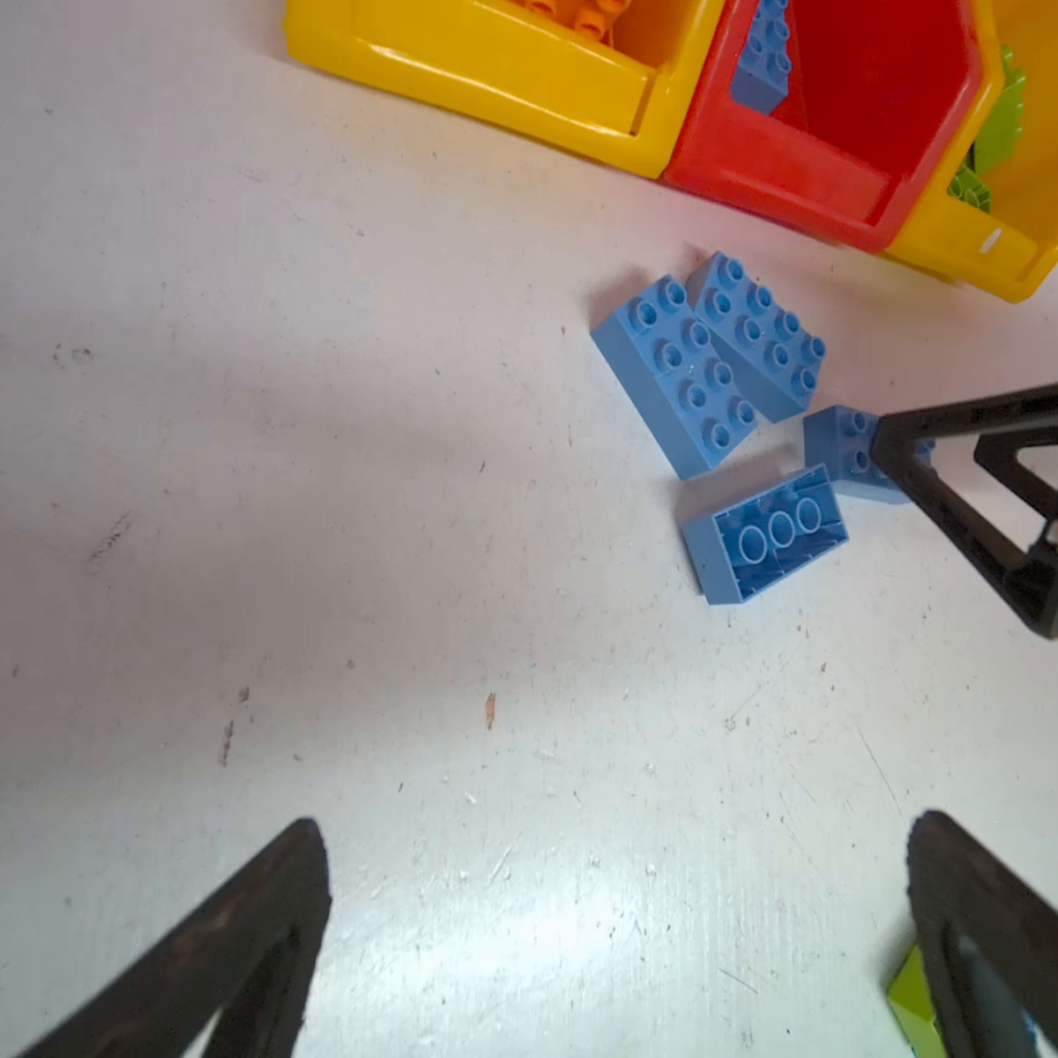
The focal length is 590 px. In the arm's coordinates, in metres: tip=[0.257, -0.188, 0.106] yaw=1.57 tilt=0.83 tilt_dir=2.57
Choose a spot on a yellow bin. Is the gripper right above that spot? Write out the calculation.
Yellow bin: pixel (477, 56)
Going straight down, the gripper lands at: (445, 762)
Error right in the picture: about -0.012 m, after correcting for the viewing angle (in raw pixels, the point is right of the landing spot)
Error up in the picture: about 0.188 m
Picture right, in the arm's axes = (cos(yaw), sin(yaw)) = (cos(1.57), sin(1.57)) = (0.001, 1.000)
Picture up, in the arm's axes = (-sin(yaw), cos(yaw)) = (-1.000, 0.001)
Move = error right * picture right + error up * picture up = -0.012 * (0.001, 1.000) + 0.188 * (-1.000, 0.001) = (-0.188, -0.012) m
Goal = tip + move = (0.257, -0.188) + (-0.188, -0.012) = (0.069, -0.200) m
Distance to move = sqrt((-0.188)^2 + (-0.012)^2) = 0.188 m
Lined up (within 0.02 m)? 0.188 >= 0.02, so no
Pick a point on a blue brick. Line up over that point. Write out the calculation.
Blue brick: pixel (771, 354)
Going straight down, the gripper lands at: (445, 762)
Error right in the picture: about 0.114 m
Error up in the picture: about 0.137 m
Picture right, in the arm's axes = (cos(yaw), sin(yaw)) = (cos(1.57), sin(1.57)) = (0.001, 1.000)
Picture up, in the arm's axes = (-sin(yaw), cos(yaw)) = (-1.000, 0.001)
Move = error right * picture right + error up * picture up = 0.114 * (0.001, 1.000) + 0.137 * (-1.000, 0.001) = (-0.137, 0.114) m
Goal = tip + move = (0.257, -0.188) + (-0.137, 0.114) = (0.120, -0.074) m
Distance to move = sqrt((-0.137)^2 + 0.114^2) = 0.178 m
Lined up already (within 0.02 m)? 0.178 >= 0.02, so no
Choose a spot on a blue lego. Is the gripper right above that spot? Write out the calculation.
Blue lego: pixel (771, 534)
Going straight down, the gripper lands at: (445, 762)
Error right in the picture: about 0.118 m
Error up in the picture: about 0.071 m
Picture right, in the arm's axes = (cos(yaw), sin(yaw)) = (cos(1.57), sin(1.57)) = (0.001, 1.000)
Picture up, in the arm's axes = (-sin(yaw), cos(yaw)) = (-1.000, 0.001)
Move = error right * picture right + error up * picture up = 0.118 * (0.001, 1.000) + 0.071 * (-1.000, 0.001) = (-0.071, 0.118) m
Goal = tip + move = (0.257, -0.188) + (-0.071, 0.118) = (0.186, -0.070) m
Distance to move = sqrt((-0.071)^2 + 0.118^2) = 0.138 m
Lined up (within 0.02 m)? 0.138 >= 0.02, so no
